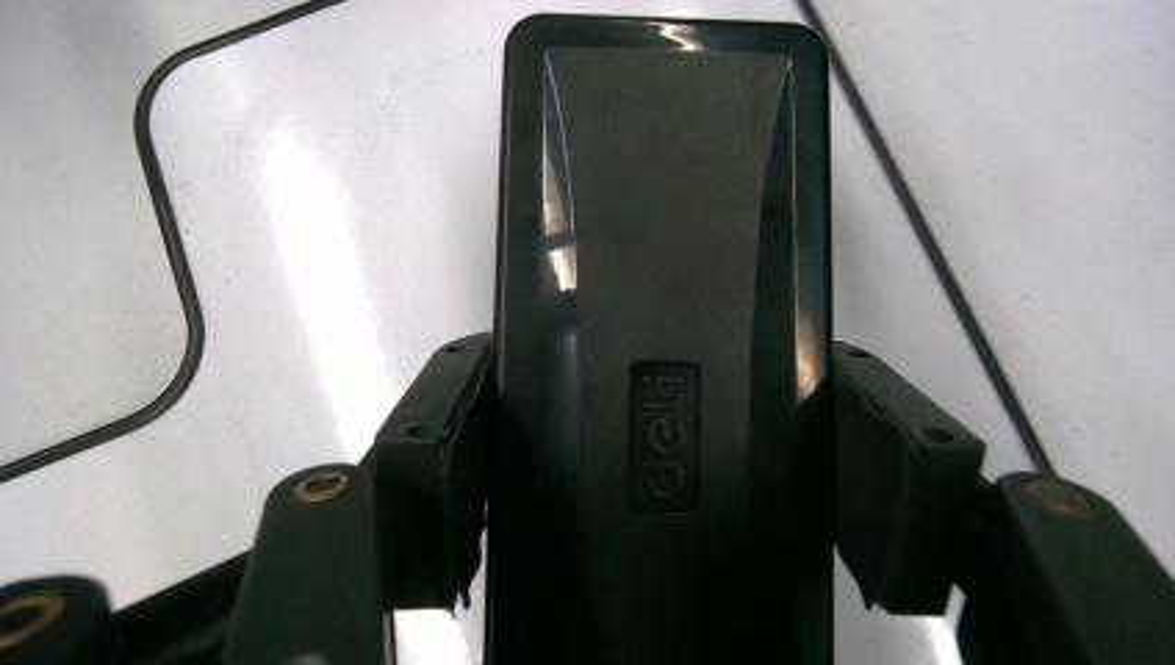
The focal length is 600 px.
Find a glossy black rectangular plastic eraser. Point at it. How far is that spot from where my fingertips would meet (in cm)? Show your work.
Where the fingertips would meet: at (634, 367), depth ≈ 11.2 cm
Glossy black rectangular plastic eraser: at (663, 472), depth ≈ 7.5 cm
Forward = object depth − fingertip depth = 7.5 − 11.2 = -3.7 cm
Right of the fingertips ≈ 0.1 cm
Down from the fingertips ≈ 1.1 cm
Distance = √(forward² + right² + down²) = √((-3.7)² + 0.1² + 1.1²) = 3.9 cm
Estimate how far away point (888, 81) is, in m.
0.147
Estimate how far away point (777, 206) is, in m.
0.078
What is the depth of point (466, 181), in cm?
14.2
